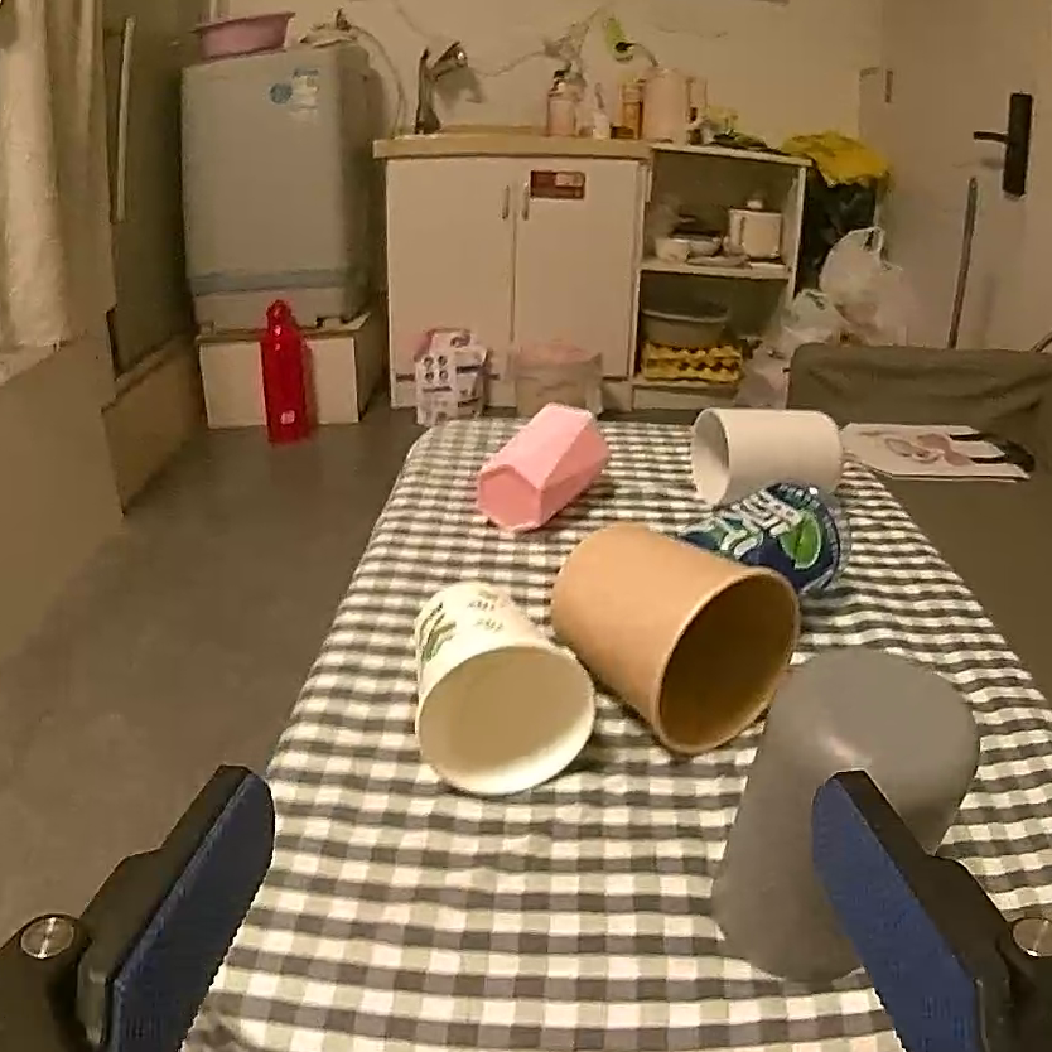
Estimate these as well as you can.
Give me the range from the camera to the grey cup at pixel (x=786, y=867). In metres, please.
0.211 metres

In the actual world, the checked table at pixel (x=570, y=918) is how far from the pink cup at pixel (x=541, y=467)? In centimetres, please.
30.1 centimetres

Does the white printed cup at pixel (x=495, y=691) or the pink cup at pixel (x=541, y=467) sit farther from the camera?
The pink cup

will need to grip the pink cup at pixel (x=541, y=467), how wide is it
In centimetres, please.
5.9 centimetres

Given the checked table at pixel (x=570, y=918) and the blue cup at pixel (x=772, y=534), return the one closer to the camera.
The checked table

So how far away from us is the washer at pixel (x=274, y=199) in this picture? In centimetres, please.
177.8 centimetres

